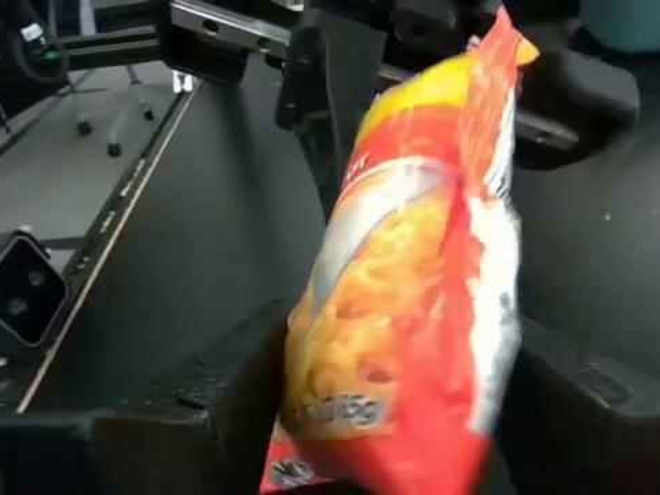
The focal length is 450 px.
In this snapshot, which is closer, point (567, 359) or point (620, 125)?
point (567, 359)

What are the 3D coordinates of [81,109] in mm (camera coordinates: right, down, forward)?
(-1397, -779, 2565)

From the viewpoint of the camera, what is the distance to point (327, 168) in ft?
0.541

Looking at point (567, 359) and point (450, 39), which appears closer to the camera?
point (567, 359)

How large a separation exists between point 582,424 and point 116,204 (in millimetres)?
333

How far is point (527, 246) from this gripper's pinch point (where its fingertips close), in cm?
16.9

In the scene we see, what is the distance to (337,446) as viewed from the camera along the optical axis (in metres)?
0.072

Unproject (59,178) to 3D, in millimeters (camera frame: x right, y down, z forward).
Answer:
(-1174, -302, 1984)

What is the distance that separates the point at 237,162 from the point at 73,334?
0.173m

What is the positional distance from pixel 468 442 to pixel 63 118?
2.929 m

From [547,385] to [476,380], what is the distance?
1.1 centimetres

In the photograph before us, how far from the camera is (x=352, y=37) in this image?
5.80 inches

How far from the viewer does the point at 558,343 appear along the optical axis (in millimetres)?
78

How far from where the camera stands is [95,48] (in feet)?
1.838

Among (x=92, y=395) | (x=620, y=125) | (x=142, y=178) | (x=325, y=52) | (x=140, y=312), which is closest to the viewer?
(x=325, y=52)

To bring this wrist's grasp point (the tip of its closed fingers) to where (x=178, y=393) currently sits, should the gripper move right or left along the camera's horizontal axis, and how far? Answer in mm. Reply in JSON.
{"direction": "left", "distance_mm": 36}

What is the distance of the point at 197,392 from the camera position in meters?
0.064

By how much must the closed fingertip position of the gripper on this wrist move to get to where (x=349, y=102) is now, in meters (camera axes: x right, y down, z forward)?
(-0.008, -0.067, 0.041)

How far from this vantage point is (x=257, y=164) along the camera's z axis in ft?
1.149

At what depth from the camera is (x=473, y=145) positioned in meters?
0.086

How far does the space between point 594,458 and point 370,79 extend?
0.413ft

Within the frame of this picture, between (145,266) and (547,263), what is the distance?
0.763ft

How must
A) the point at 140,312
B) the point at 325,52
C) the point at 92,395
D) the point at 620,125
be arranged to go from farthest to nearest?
the point at 140,312
the point at 92,395
the point at 620,125
the point at 325,52

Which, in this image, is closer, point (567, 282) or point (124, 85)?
point (567, 282)

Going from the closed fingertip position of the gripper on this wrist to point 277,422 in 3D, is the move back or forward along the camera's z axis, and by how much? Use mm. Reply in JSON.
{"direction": "back", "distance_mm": 22}

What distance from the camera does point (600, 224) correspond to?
0.824 feet

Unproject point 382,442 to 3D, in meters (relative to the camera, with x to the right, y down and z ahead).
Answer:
(0.008, 0.030, 0.068)
